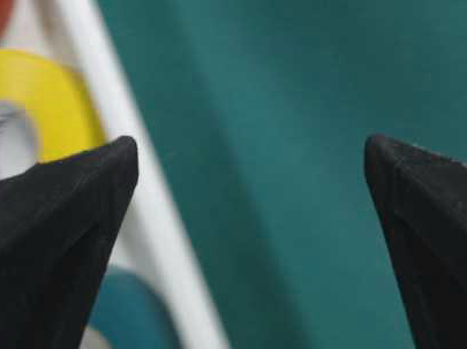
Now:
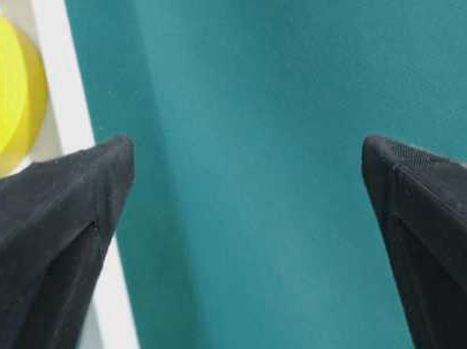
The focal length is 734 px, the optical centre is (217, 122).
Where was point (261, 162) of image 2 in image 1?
[341, 164]
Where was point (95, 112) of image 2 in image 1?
[161, 140]
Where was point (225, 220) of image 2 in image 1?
[314, 232]
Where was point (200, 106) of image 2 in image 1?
[266, 115]
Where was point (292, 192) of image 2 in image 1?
hidden
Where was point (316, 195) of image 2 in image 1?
hidden
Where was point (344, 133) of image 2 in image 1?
[425, 117]
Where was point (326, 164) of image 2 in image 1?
hidden
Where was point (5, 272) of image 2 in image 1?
on the gripper
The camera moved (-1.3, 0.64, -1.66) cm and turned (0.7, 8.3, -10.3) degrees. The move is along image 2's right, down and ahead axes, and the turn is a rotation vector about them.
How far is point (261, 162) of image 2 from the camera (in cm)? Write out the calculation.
Same point in image 1: (341, 164)
Lens distortion: small
Corrected for the turn = (341, 164) rotated by (-0.7, -8.3, 10.3) degrees = (224, 184)
Shift in x = 224 - 261 = -37 px
Pixels from centre = 224 - 217 = 7 px
Depth = (focal length * move right - pixels from centre * move ahead) / shift = (734 * (-1.3) - 7 * (-1.66)) / (-37) = (-954.2 - (-11.62)) / (-37) = -942.58 / (-37) = 25.5 cm
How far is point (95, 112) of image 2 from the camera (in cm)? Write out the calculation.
Same point in image 1: (161, 140)
Lens distortion: small
Corrected for the turn = (161, 140) rotated by (-0.7, -8.3, 10.3) degrees = (49, 129)
Shift in x = 49 - 95 = -46 px
Pixels from centre = 49 - 217 = -168 px
Depth = (focal length * move right - pixels from centre * move ahead) / shift = (734 * (-1.3) - (-168) * (-1.66)) / (-46) = (-954.2 - 278.88) / (-46) = -1233.08 / (-46) = 26.8 cm
